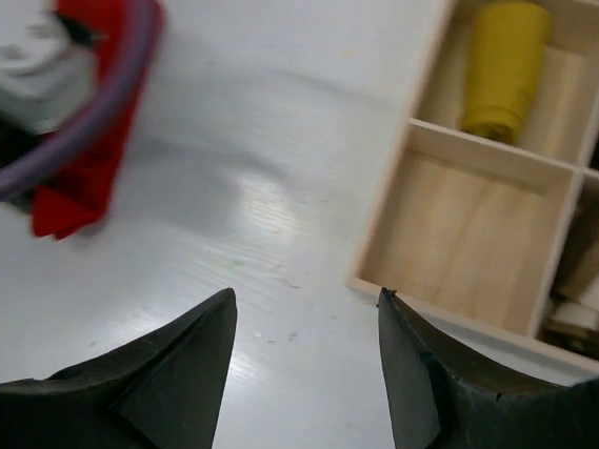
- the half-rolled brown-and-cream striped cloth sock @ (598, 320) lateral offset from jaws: 163 millimetres to the right.
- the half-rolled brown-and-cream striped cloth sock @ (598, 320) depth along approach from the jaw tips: 39 millimetres.
